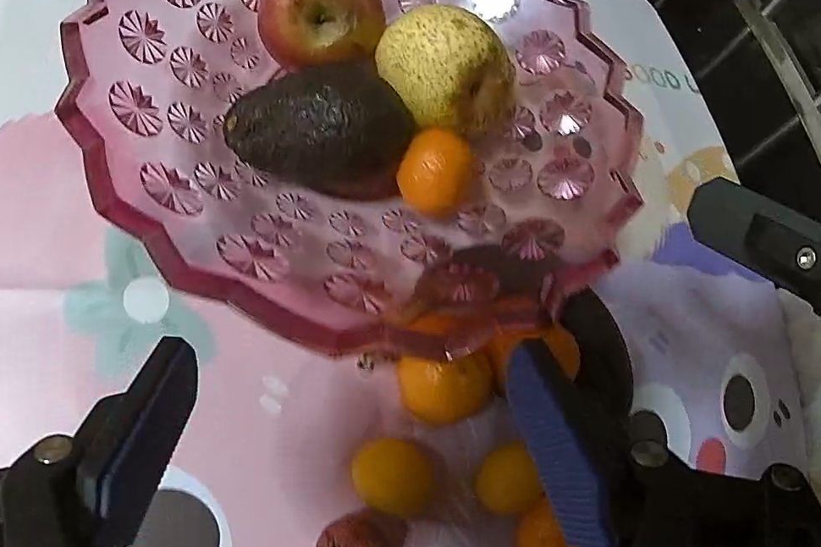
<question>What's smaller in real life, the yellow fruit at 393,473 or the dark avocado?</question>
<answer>yellow fruit</answer>
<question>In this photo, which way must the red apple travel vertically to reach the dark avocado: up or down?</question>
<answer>down</answer>
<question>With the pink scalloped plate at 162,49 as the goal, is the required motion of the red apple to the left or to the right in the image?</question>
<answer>left</answer>
